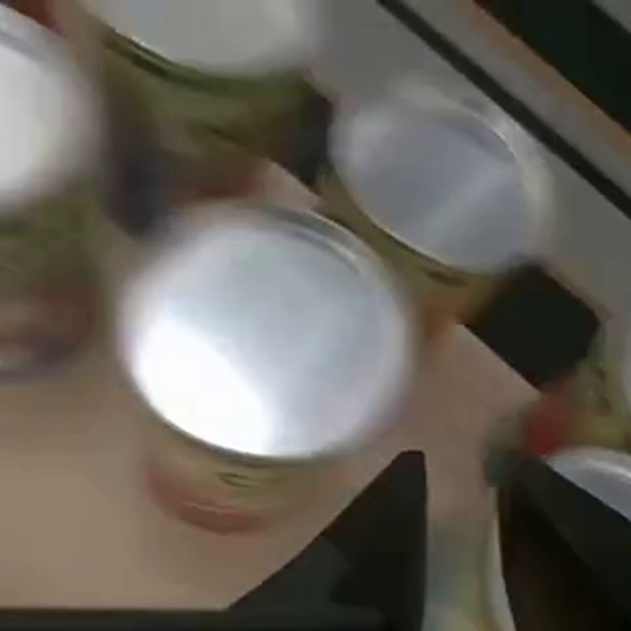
If this photo were flipped left to right, which half would the silver lid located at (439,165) appear in, left or right?
A) left
B) right
Answer: A
Panning which way, left or right, would be sensible if you want the silver lid centred in the shot?
A) right
B) left
Answer: A
